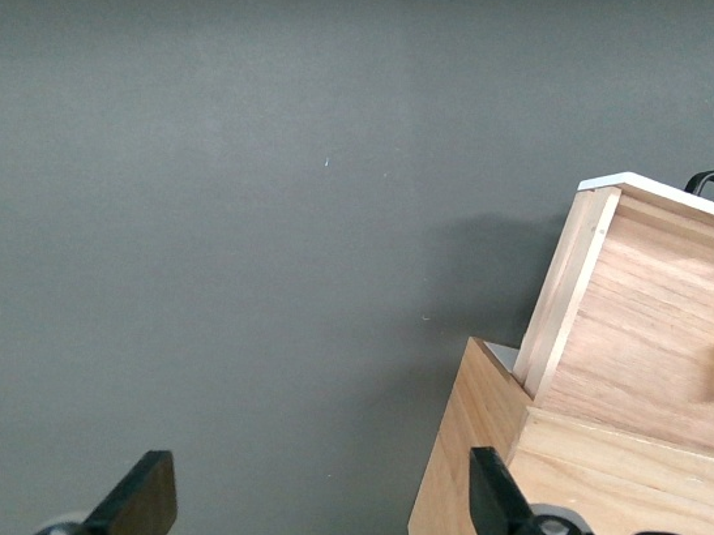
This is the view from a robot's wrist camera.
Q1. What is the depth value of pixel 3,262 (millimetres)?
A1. The depth is 575 mm.

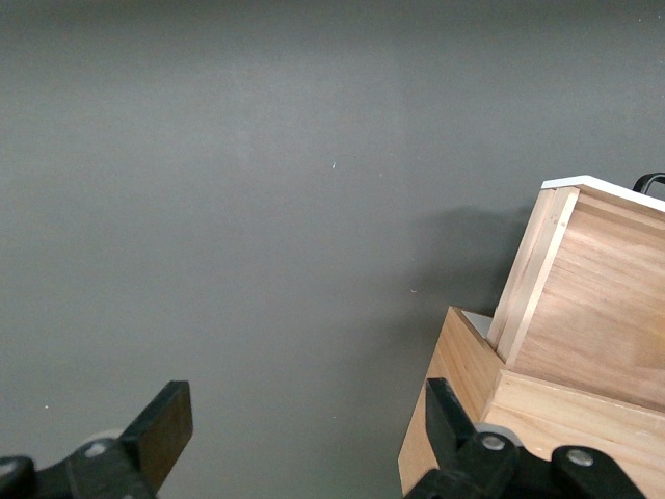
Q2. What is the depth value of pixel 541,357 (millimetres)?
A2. The depth is 440 mm.

